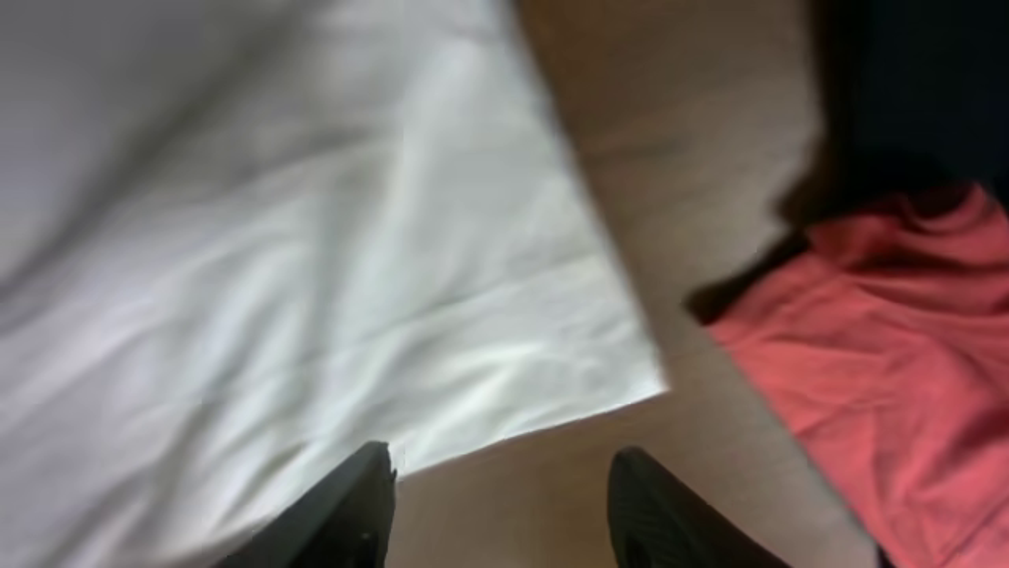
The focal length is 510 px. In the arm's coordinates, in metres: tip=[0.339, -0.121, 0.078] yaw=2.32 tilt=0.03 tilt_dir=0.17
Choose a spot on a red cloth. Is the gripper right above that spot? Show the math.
Red cloth: pixel (863, 336)
Spot straight below the gripper: (506, 269)
Offset right in the picture: about 0.117 m
Offset up in the picture: about -0.016 m
Picture right, in the arm's axes = (cos(yaw), sin(yaw)) = (cos(2.32), sin(2.32)) = (-0.681, 0.732)
Picture up, in the arm's axes = (-sin(yaw), cos(yaw)) = (-0.732, -0.681)
Move = offset right * picture right + offset up * picture up = 0.117 * (-0.681, 0.732) + (-0.016) * (-0.732, -0.681) = (-0.068, 0.097) m
Target = tip + move = (0.339, -0.121) + (-0.068, 0.097) = (0.271, -0.024) m
Distance to move = sqrt((-0.068)^2 + 0.097^2) = 0.118 m
Lined up (within 0.02 m)? 0.118 >= 0.02, so no
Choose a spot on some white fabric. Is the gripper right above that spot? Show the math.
White fabric: pixel (327, 284)
Spot straight below the gripper: (506, 269)
Offset right in the picture: about -0.063 m
Offset up in the picture: about -0.008 m
Picture right, in the arm's axes = (cos(yaw), sin(yaw)) = (cos(2.32), sin(2.32)) = (-0.681, 0.732)
Picture up, in the arm's axes = (-sin(yaw), cos(yaw)) = (-0.732, -0.681)
Move = offset right * picture right + offset up * picture up = -0.063 * (-0.681, 0.732) + (-0.008) * (-0.732, -0.681) = (0.049, -0.041) m
Target = tip + move = (0.339, -0.121) + (0.049, -0.041) = (0.388, -0.162) m
Distance to move = sqrt(0.049^2 + (-0.041)^2) = 0.064 m
Lined up (within 0.02 m)? 0.064 >= 0.02, so no
